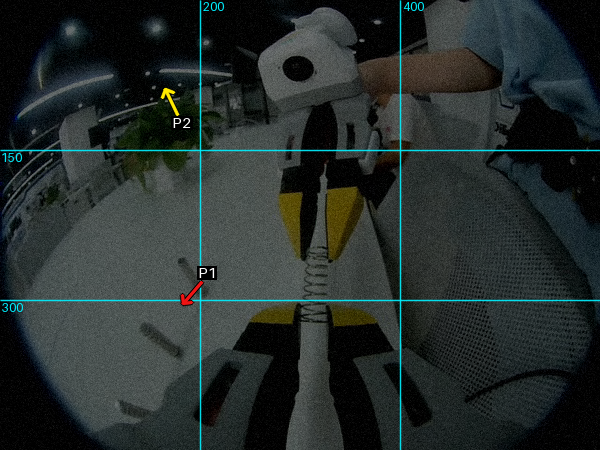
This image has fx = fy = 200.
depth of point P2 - 144.7in
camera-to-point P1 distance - 7.9in
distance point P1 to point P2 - 255.8in
